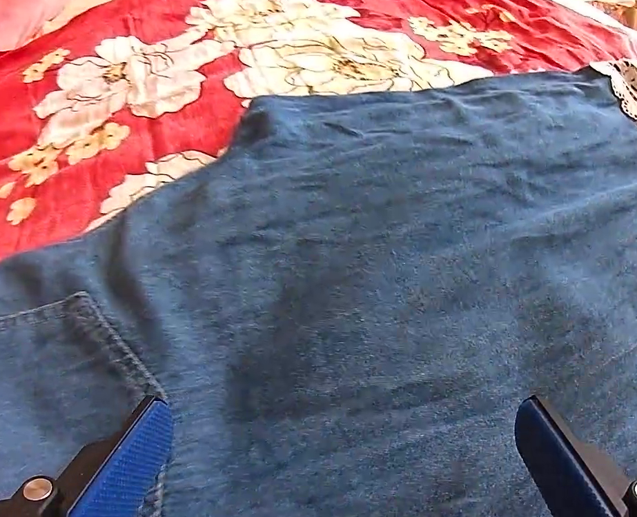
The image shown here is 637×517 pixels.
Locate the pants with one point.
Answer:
(377, 295)

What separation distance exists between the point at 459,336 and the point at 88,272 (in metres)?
0.139

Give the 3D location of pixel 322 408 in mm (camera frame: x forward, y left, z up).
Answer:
(125, -1, -46)

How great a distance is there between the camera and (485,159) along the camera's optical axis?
180mm

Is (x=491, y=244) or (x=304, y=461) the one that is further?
(x=491, y=244)

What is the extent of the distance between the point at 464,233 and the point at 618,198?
92mm

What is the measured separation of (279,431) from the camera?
121mm

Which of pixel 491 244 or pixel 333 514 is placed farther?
pixel 491 244

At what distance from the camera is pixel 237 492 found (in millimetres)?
110

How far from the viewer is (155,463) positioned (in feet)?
0.312

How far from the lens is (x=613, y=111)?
0.689 ft

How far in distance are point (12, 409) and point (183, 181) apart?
4.67 inches

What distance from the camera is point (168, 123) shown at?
0.238 m

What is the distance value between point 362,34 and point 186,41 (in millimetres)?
144

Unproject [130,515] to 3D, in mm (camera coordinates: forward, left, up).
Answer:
(78, 45, -58)

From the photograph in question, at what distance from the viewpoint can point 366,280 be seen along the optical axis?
0.151 meters

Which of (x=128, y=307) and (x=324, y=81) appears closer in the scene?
(x=128, y=307)

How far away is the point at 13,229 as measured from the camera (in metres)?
0.201
